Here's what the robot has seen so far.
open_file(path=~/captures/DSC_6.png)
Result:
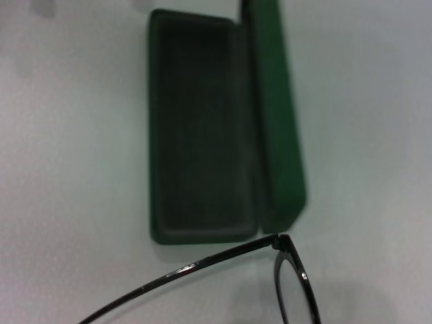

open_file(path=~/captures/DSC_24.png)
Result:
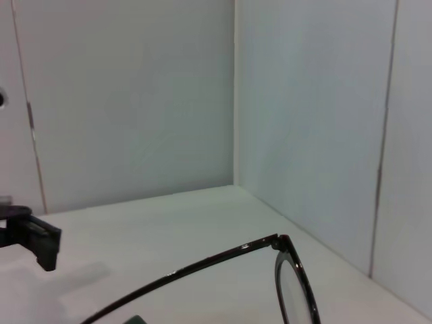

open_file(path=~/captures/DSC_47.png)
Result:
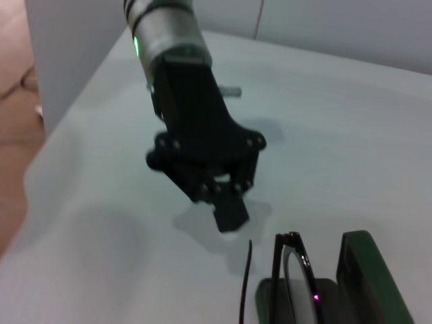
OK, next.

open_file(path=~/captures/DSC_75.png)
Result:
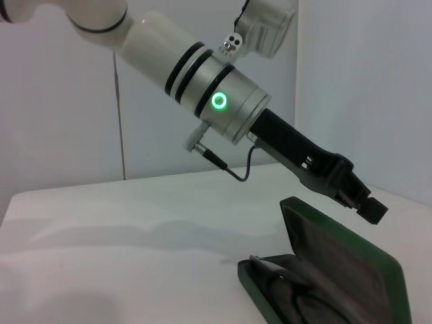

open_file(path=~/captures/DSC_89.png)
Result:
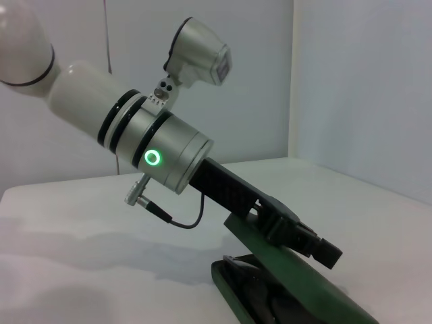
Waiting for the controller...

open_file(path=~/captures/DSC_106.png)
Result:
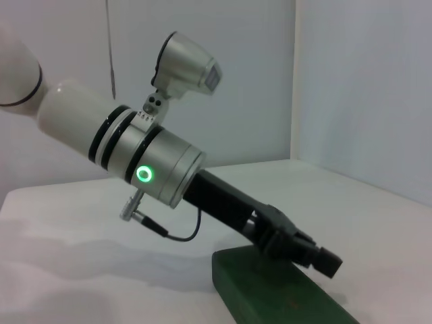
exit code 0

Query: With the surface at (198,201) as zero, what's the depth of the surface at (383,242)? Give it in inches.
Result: ~6.6 inches.
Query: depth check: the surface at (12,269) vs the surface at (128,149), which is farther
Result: The surface at (12,269).
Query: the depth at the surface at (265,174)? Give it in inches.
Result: ~32.0 inches.
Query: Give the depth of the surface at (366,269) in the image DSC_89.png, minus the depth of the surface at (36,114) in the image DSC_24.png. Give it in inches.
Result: -10.0 inches.
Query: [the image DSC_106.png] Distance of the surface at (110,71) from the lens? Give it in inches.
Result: ~29.2 inches.
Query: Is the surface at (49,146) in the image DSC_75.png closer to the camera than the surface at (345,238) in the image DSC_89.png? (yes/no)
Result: No.
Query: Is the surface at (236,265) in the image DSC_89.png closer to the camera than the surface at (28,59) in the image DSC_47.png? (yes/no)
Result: Yes.
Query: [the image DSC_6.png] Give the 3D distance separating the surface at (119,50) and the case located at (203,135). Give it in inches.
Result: ~3.6 inches.
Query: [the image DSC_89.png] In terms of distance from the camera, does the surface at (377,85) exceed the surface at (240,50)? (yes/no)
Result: No.
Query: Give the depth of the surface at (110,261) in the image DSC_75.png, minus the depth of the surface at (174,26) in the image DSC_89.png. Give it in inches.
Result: -11.7 inches.
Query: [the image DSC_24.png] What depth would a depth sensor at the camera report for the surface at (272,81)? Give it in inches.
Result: ~28.3 inches.
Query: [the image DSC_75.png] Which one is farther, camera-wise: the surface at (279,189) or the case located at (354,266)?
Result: The surface at (279,189).
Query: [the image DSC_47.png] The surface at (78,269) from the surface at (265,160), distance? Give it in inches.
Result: ~9.0 inches.
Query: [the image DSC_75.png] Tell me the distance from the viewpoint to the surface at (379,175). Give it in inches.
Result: ~28.1 inches.
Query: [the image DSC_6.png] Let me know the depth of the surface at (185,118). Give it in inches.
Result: ~11.3 inches.
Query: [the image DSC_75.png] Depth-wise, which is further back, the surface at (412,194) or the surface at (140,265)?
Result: The surface at (412,194).
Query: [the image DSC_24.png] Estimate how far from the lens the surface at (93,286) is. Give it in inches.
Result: ~21.8 inches.
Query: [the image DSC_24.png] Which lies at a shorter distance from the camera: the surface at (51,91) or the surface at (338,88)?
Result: The surface at (338,88).
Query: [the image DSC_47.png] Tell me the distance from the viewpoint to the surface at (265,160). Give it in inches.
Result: ~18.0 inches.
